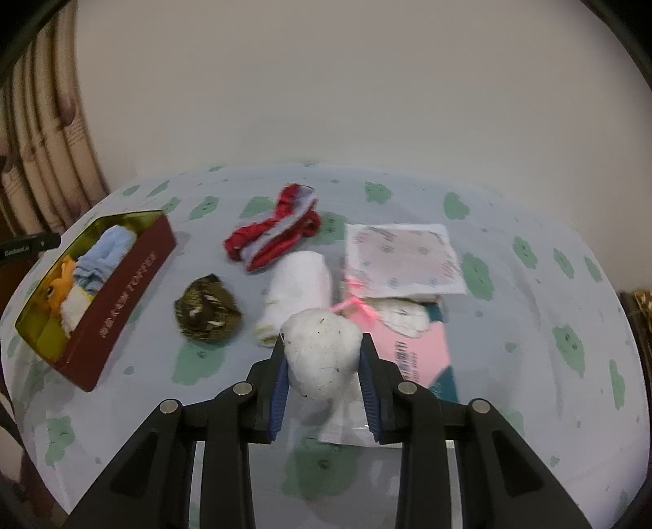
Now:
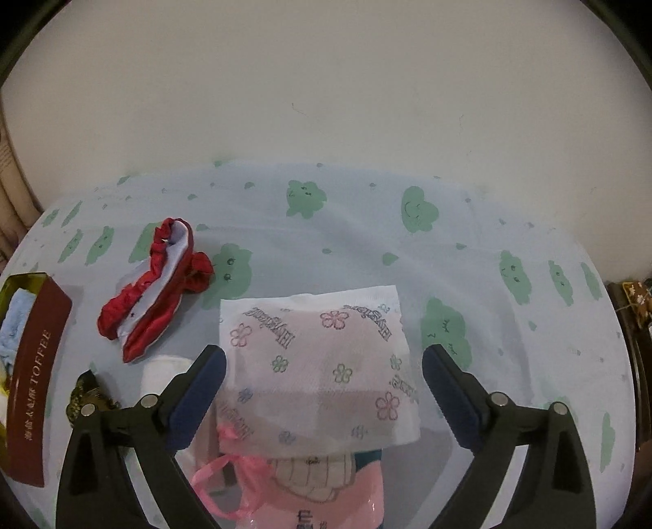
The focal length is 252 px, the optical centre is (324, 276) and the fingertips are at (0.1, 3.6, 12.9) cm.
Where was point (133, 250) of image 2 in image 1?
[242, 211]
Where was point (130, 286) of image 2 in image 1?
[256, 223]
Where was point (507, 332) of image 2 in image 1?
[518, 279]
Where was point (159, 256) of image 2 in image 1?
[286, 205]
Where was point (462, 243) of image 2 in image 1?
[486, 229]
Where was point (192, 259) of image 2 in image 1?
[308, 212]
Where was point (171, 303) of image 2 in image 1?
[296, 234]
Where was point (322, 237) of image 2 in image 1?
[392, 215]
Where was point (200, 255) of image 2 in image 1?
[313, 212]
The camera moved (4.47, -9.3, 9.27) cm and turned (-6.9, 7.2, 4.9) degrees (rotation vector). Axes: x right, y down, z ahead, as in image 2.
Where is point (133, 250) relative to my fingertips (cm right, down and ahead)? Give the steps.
Match in image 1: (242, 211)
Lens distortion: large, but it has little effect on this depth
Corrected for the turn = (242, 211) rotated by (6.9, -7.2, -4.9) degrees = (194, 182)
Shift in y = 182 - 250 = -68 px
Pixels from centre = 182 - 276 = -94 px
Depth = (focal length · move down - pixels from centre · move ahead) / shift = (252 · (-9.3) - (-94) · 9.27) / (-68) = (-2343.6 - (-871.38)) / (-68) = -1472.22 / (-68) = 21.7 cm
Right of the camera ≈ -21.2 cm
Down from the camera ≈ -2.9 cm
Offset = (right, down, depth) - fingertips = (-21.2, -2.9, 21.7) - (0.1, 3.6, 12.9) = (-21.3, -6.5, 8.8) cm
Would the fingertips close on that exact spot? no
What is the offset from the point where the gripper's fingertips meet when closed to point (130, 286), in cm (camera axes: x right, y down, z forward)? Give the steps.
Match in image 1: (256, 223)
Lens distortion: large, but it has little effect on this depth
Corrected for the turn = (256, 223) rotated by (6.9, -7.2, -4.9) degrees = (212, 195)
Shift in y = 195 - 286 = -91 px
Pixels from centre = 195 - 276 = -81 px
Depth = (focal length · move down - pixels from centre · move ahead) / shift = (252 · (-9.3) - (-81) · 9.27) / (-91) = (-2343.6 - (-750.87)) / (-91) = -1592.73 / (-91) = 17.5 cm
Right of the camera ≈ -17.3 cm
Down from the camera ≈ 0.9 cm
Offset = (right, down, depth) - fingertips = (-17.3, 0.9, 17.5) - (0.1, 3.6, 12.9) = (-17.4, -2.7, 4.6) cm
Would the fingertips close on that exact spot? no
